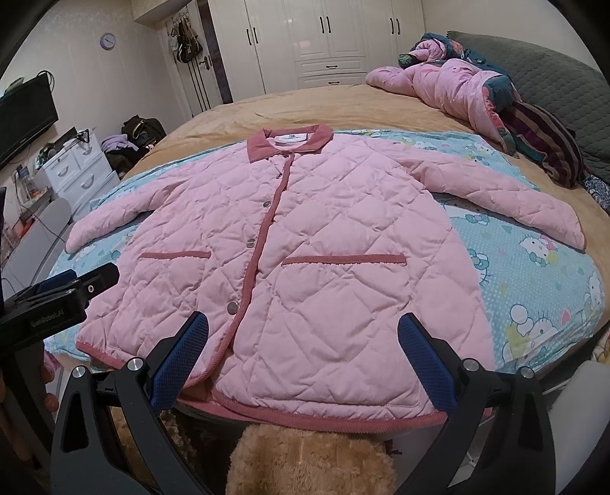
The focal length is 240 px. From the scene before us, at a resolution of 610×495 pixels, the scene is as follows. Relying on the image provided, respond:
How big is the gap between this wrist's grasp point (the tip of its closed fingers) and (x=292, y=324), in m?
0.091

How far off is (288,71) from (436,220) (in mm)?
2675

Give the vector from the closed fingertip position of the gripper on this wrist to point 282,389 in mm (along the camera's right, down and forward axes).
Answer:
(-18, 79, 40)

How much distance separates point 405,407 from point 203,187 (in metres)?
0.519

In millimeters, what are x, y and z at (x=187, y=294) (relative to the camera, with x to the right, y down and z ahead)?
(-142, 54, 260)

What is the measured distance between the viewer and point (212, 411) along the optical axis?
0.175 meters

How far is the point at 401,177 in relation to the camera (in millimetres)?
365

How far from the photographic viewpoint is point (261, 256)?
29.2 centimetres

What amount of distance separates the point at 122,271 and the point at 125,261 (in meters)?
0.021

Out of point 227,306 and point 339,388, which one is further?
point 227,306

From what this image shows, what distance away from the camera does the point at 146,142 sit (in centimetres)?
165.8

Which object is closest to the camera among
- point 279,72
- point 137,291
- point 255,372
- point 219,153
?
point 255,372

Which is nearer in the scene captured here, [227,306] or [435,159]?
[227,306]

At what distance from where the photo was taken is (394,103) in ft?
3.066

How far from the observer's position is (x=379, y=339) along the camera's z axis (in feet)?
0.613

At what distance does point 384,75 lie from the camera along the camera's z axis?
1169 mm

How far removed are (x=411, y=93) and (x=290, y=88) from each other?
167.5 centimetres

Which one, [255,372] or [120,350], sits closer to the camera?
[255,372]

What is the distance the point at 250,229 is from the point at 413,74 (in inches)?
54.17

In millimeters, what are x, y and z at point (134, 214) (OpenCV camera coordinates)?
(-412, -89, 459)

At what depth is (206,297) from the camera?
0.843 feet

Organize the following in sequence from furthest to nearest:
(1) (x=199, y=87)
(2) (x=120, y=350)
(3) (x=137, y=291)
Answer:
(1) (x=199, y=87) → (3) (x=137, y=291) → (2) (x=120, y=350)

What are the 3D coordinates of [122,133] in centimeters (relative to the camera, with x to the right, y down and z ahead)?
(-182.8, -119.3, 161.7)

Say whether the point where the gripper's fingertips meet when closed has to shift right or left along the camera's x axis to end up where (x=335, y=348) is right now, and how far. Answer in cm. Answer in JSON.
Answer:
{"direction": "right", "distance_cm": 2.6}

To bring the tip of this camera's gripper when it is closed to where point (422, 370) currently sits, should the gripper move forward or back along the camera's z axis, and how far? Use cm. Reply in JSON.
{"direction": "back", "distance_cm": 5.0}

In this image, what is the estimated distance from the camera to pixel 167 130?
2456 mm

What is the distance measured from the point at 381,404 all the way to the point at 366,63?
295.7 centimetres
